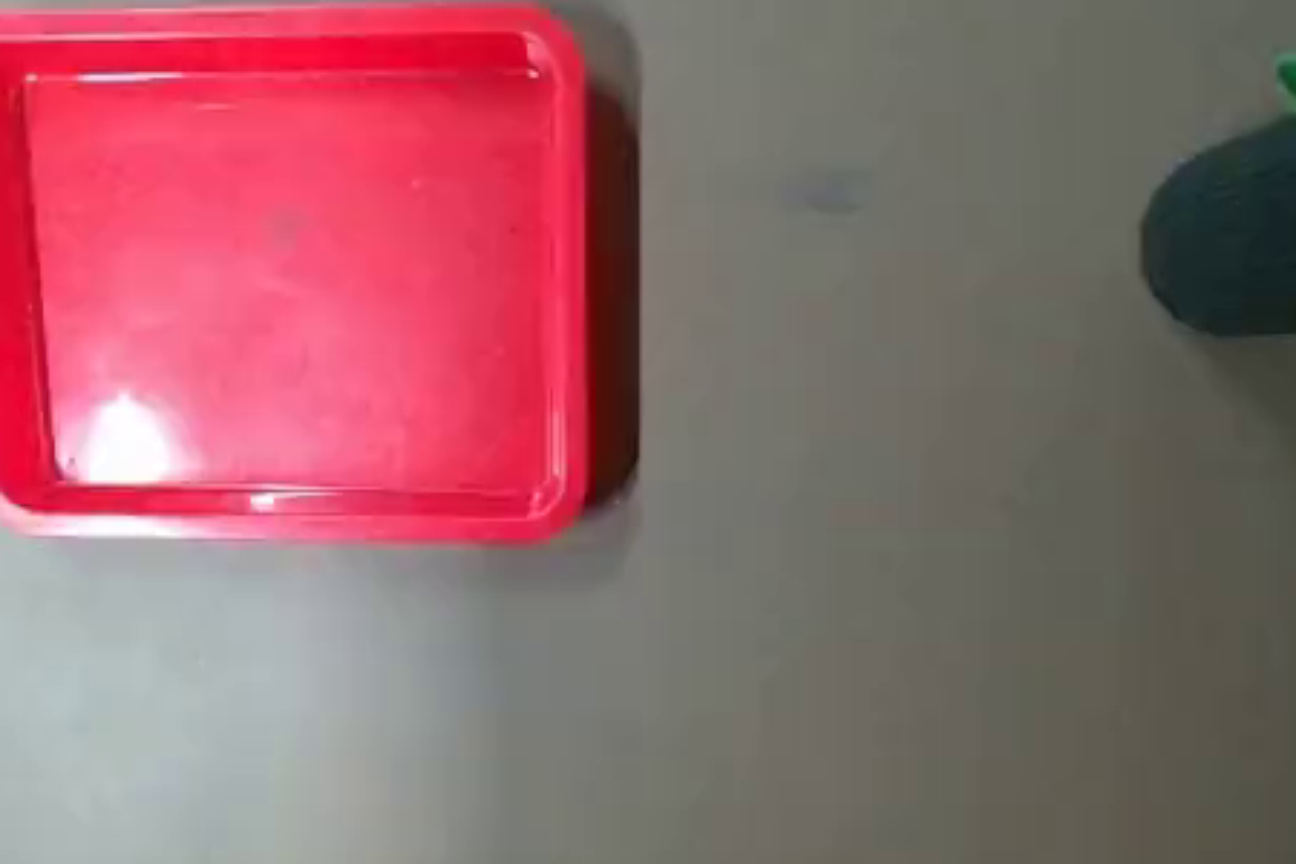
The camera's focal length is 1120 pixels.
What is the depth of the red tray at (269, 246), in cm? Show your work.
True size ~ 26.1 cm
Edge pixels: (260, 10), (260, 537)
Apparent size = 537 - 10 = 527 px
Depth = focal length * true size / apparent size = 1120 * 26.1 / 527 = 55.5 cm
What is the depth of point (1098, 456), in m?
0.577
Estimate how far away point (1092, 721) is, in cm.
60.0
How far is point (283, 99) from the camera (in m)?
0.572
